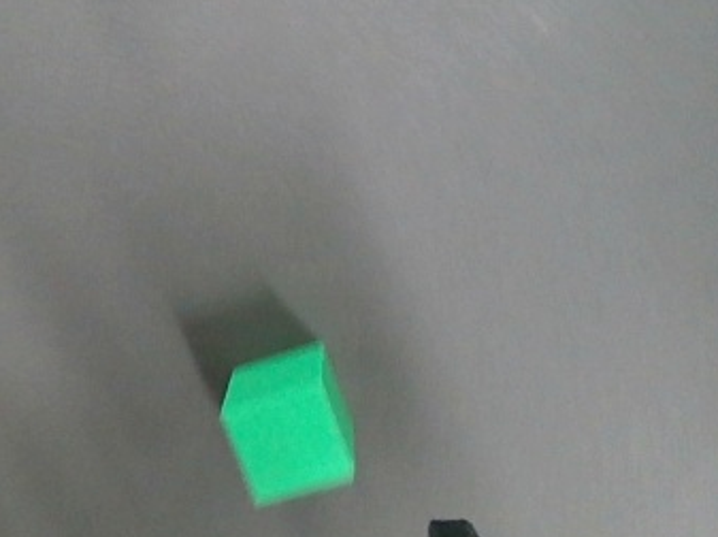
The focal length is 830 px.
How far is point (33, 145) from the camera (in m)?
0.28
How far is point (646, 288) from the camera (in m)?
0.27
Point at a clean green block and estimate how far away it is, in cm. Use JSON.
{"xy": [286, 416], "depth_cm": 26.2}
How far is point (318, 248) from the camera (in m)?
0.28
